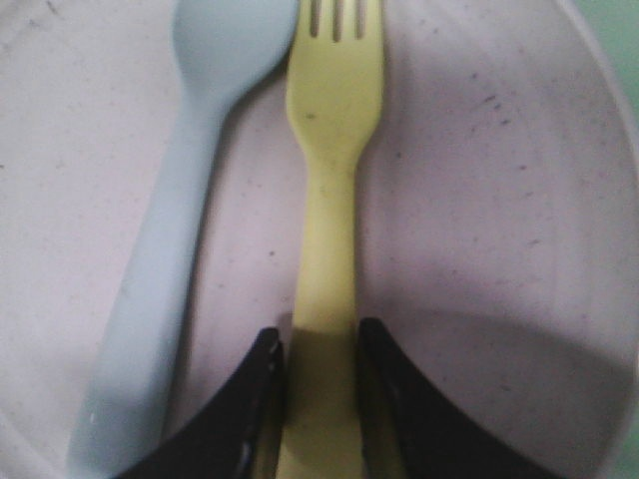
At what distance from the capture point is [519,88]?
13.2 cm

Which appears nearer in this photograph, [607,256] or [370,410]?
[370,410]

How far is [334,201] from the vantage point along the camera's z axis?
121 millimetres

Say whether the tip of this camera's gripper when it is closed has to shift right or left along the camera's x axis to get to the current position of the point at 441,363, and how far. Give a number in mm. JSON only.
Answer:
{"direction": "right", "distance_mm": 31}

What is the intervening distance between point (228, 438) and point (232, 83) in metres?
0.091

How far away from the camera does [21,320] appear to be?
131mm

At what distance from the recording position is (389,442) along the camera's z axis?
6.8 cm

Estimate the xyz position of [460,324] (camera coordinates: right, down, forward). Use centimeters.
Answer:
(3.9, 2.6, 13.3)

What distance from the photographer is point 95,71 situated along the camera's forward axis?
5.25 inches

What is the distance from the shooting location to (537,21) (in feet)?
0.421

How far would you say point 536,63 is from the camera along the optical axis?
130mm

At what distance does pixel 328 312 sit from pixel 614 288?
0.232ft

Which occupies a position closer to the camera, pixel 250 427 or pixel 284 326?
pixel 250 427

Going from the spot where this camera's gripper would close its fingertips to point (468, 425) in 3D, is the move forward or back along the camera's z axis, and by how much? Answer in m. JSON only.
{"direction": "back", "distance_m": 0.044}

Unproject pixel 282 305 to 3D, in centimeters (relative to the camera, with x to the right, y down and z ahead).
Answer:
(-0.9, 2.1, 13.4)

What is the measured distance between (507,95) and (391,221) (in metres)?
0.046

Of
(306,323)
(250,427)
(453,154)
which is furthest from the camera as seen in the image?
(453,154)

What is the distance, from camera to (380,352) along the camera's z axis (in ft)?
0.315

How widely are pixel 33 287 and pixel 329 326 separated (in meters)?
0.081

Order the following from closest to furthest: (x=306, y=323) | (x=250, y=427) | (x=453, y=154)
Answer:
(x=250, y=427) → (x=306, y=323) → (x=453, y=154)

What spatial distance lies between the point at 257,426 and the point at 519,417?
8.4cm

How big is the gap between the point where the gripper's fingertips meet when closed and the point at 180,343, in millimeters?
43

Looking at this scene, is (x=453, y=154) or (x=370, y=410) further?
(x=453, y=154)

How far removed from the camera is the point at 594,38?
0.142 meters

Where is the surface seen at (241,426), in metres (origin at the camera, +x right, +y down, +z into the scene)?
(-0.011, 0.030, 0.074)

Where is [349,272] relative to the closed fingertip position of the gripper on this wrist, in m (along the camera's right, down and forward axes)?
(0.005, -0.021, 0.002)

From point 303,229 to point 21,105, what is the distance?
8.2 centimetres
